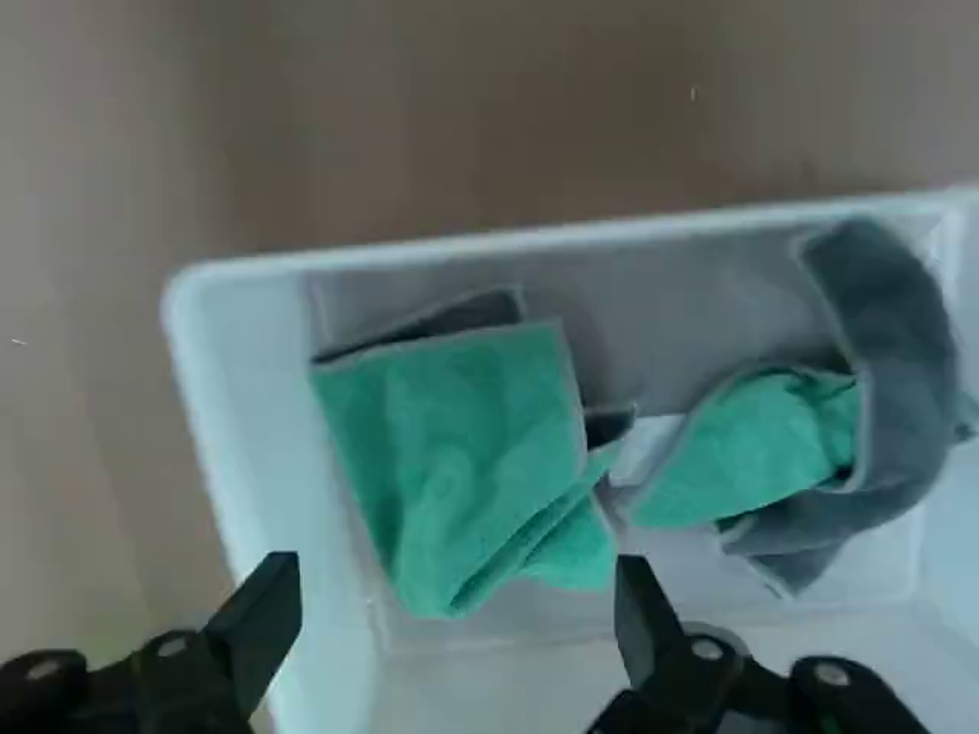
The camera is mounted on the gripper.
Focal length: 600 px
The width of the cloth at <461, 436> is 5 in.
The distance from the camera to the cloth at <461, 436> is 10 in.
